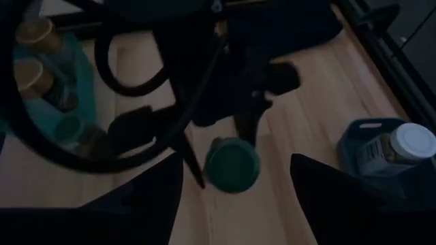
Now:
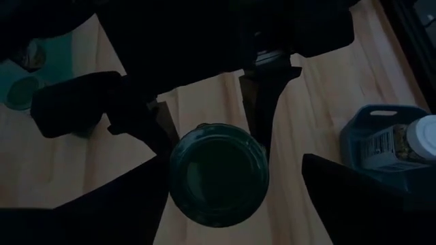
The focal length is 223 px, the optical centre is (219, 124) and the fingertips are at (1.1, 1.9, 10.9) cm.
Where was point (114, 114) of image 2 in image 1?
[161, 136]
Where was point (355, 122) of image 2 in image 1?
[347, 134]
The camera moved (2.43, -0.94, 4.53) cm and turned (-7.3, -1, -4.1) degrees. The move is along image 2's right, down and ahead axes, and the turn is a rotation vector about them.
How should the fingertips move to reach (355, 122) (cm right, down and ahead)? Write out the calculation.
In image 1: (347, 134)
Lens distortion: small
Without the rotation = (347, 134) rotated by (7.3, 1, 4.1) degrees = (352, 115)
Parallax in y = 115 - 122 = -7 px, too small to triangulate
Depth ≈ 30.3 cm
Right of the camera = (x - centre x) · depth / focal length = (355 - 219) · 30.3 / 223 = 18.5 cm
Down from the camera = (y - centre y) · depth / focal length = (122 - 124) · 30.3 / 223 = -0.3 cm
From the fingertips = (right, down, depth) - fingertips = (18.5, -0.3, 30.3) - (1.1, 1.9, 10.9) = (17.4, -2.2, 19.4) cm
Between the fingers? no
